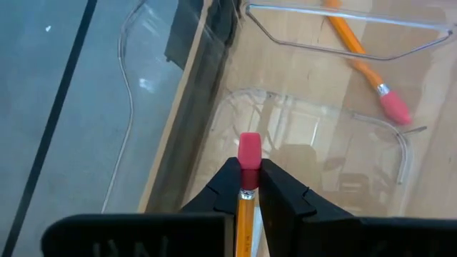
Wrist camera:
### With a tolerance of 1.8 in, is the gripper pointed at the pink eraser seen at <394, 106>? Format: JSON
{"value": false}

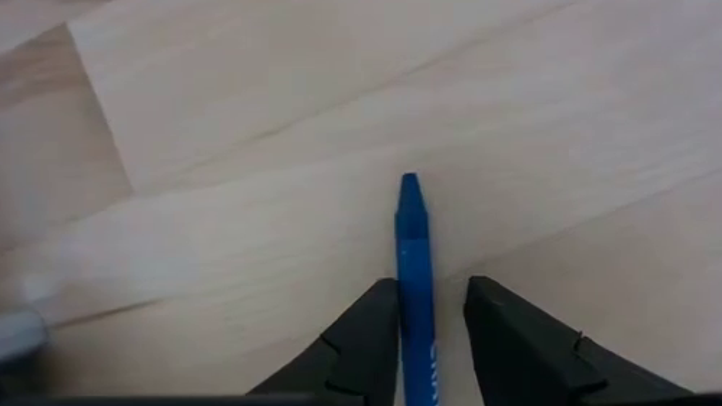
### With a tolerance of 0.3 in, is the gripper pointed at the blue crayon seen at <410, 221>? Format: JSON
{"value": false}

